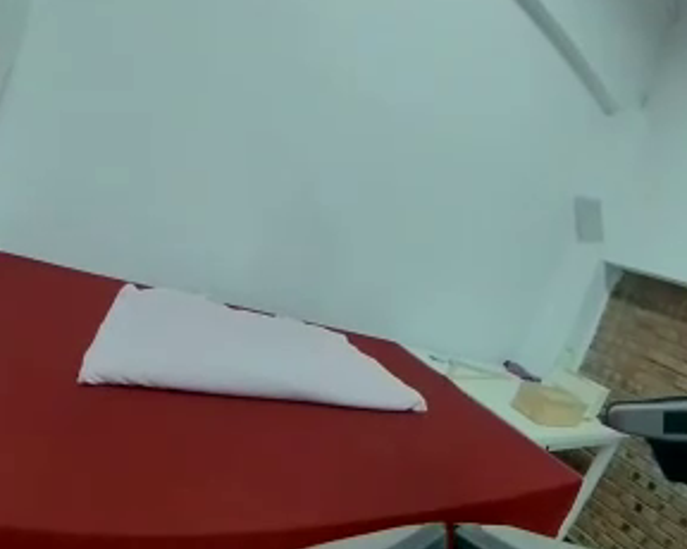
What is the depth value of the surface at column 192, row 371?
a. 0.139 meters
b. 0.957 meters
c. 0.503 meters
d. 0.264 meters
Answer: c
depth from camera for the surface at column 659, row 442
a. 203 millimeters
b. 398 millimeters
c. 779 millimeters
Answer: a
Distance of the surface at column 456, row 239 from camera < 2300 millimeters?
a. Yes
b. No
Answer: a
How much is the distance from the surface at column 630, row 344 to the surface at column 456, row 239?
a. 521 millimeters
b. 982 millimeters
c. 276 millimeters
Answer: b
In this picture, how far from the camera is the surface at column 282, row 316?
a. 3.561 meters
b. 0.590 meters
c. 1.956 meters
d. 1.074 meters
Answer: d
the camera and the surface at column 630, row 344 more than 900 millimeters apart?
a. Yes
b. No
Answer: a
